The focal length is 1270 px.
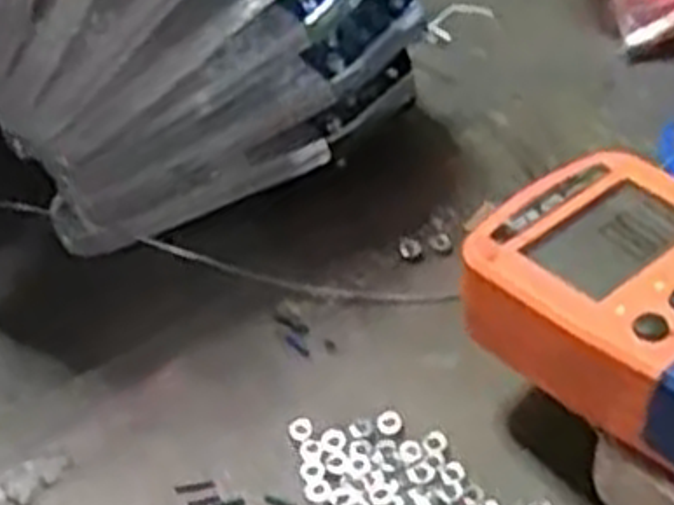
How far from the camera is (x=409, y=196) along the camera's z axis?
1.476 ft

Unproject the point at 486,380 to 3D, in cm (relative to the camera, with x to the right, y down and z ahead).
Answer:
(4.6, 3.9, 38.7)

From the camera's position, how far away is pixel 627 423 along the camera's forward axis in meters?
0.32

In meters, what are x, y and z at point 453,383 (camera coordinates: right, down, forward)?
(0.036, 0.040, 0.388)

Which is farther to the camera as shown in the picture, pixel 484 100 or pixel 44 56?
pixel 484 100

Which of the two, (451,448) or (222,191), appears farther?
(222,191)

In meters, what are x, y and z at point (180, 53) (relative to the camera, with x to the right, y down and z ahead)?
(-0.049, -0.062, 0.403)

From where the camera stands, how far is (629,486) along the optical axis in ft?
1.10

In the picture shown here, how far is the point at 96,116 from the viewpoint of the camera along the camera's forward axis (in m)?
0.41

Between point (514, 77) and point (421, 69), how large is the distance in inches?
1.53

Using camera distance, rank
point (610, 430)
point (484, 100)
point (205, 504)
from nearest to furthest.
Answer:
point (610, 430) → point (205, 504) → point (484, 100)

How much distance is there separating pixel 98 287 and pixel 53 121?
0.06 metres

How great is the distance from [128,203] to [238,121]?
0.152 feet

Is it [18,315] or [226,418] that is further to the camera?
[18,315]

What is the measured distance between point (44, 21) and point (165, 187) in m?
0.07

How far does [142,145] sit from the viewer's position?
0.42 m

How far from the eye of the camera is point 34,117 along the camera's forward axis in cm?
40.3

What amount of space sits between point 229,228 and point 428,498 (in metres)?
0.14

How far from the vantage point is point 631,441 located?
319 mm

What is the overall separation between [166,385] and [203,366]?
0.043 ft

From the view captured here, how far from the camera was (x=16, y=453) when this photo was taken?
1.212ft

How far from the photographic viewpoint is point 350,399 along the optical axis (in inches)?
15.16

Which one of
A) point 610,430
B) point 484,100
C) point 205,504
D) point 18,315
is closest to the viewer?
point 610,430
